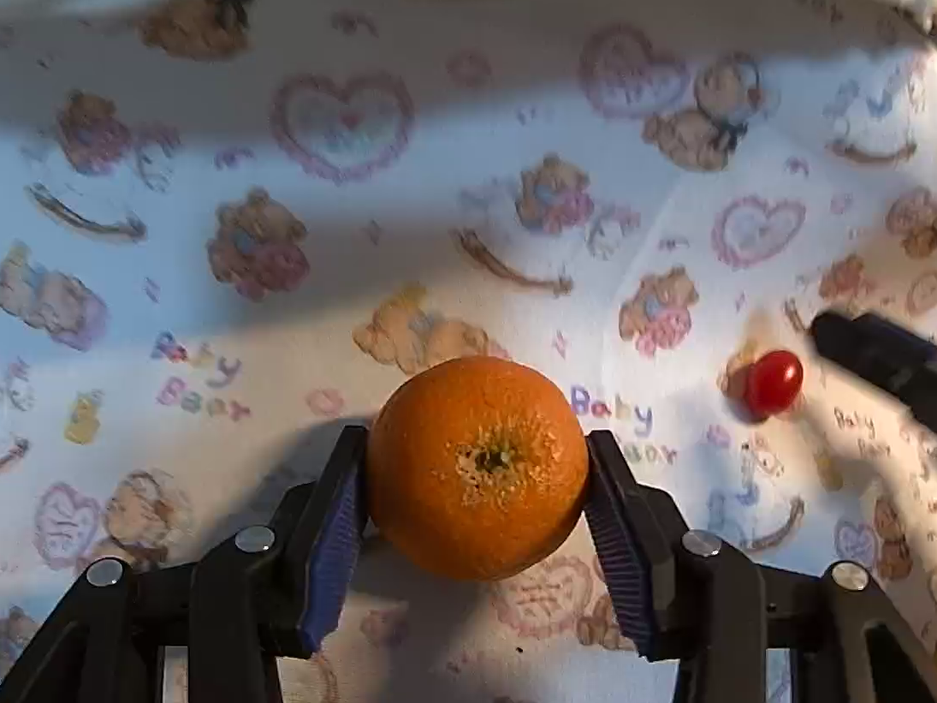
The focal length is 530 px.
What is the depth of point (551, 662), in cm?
10.8
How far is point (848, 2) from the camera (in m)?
0.10
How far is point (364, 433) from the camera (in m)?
0.11
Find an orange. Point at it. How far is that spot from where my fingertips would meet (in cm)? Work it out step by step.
Where the fingertips would meet: at (471, 442), depth ≈ 13.1 cm
Orange: at (477, 457), depth ≈ 9.6 cm
Forward = object depth − fingertip depth = 9.6 − 13.1 = -3.5 cm
Right of the fingertips ≈ 0.1 cm
Down from the fingertips ≈ -0.6 cm
Distance = √(forward² + right² + down²) = √((-3.5)² + 0.1² + (-0.6)²) = 3.6 cm
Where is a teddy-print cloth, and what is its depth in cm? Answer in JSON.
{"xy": [106, 271], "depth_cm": 13.2}
